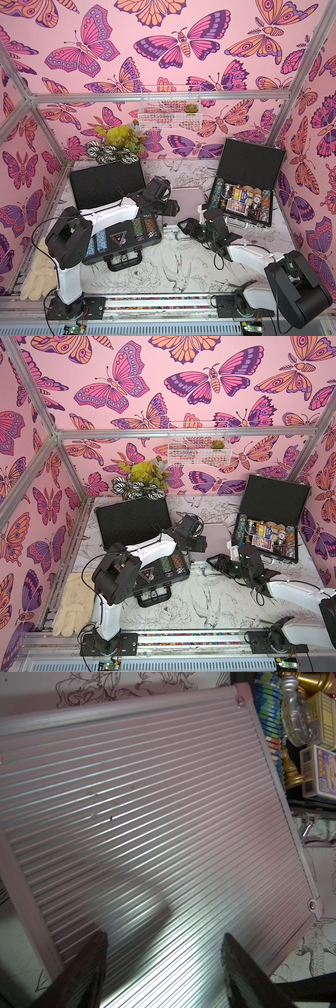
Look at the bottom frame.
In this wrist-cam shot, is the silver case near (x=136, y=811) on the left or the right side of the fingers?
left

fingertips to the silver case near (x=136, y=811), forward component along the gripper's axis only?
approximately 4.5 cm

